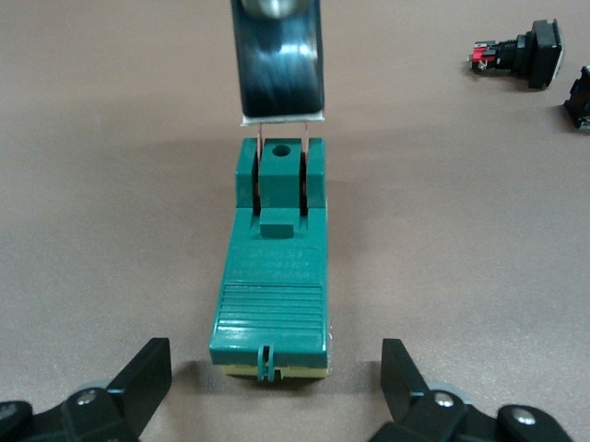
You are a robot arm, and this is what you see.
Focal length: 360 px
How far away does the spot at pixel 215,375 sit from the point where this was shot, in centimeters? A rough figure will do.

I'd say 15 cm.

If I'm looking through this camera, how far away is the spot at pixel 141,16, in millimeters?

Estimated at 423 mm.

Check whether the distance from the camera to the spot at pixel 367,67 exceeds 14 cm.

Yes.

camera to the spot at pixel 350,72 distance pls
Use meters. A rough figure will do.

Its depth is about 0.31 m.

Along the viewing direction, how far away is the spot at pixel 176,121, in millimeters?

The spot at pixel 176,121 sits about 273 mm away.

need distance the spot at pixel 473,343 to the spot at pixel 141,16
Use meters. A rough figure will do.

I get 0.48 m.

